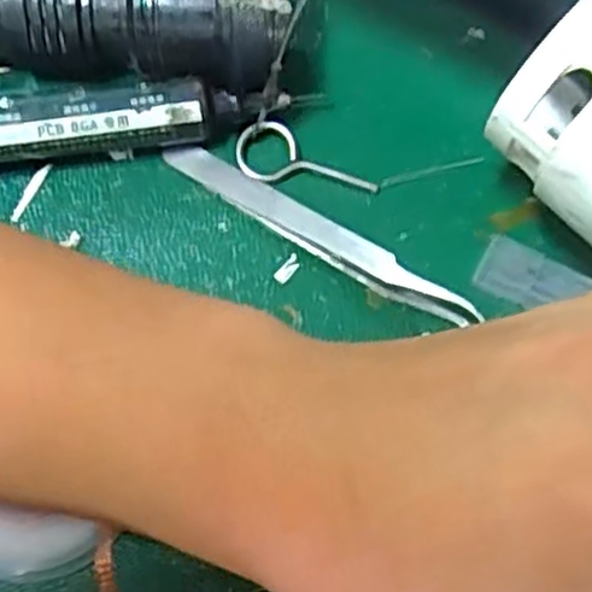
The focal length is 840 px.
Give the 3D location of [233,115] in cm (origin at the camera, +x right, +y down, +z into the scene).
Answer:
(-1.9, -5.3, 25.5)

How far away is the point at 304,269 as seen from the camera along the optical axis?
0.248m

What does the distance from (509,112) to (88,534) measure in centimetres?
15.0

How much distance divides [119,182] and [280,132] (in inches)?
2.00

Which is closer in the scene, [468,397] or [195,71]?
[468,397]

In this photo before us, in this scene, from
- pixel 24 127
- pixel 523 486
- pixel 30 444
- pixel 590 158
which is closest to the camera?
pixel 523 486

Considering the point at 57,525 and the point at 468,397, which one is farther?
the point at 57,525

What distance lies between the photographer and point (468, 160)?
26.4 cm

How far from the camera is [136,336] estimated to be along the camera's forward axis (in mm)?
179

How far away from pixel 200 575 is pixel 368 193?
0.123m

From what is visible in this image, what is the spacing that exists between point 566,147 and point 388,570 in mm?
111

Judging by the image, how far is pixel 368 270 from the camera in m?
0.242

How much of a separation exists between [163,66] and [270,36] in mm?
33

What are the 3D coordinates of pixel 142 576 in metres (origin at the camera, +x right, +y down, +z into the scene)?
(-0.040, 0.072, 0.213)

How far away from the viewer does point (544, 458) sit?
135 mm

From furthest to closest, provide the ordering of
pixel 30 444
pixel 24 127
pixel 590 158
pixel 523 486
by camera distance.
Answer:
pixel 24 127 > pixel 590 158 > pixel 30 444 > pixel 523 486

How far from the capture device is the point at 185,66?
9.84 inches

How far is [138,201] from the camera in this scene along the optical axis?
256mm

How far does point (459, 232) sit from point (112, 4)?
0.121 meters

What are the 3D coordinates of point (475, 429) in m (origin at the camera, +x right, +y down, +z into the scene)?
(0.031, 0.023, 0.145)

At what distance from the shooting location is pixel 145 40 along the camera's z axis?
0.248 meters

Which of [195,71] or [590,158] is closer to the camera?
[590,158]

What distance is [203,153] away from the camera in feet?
0.855
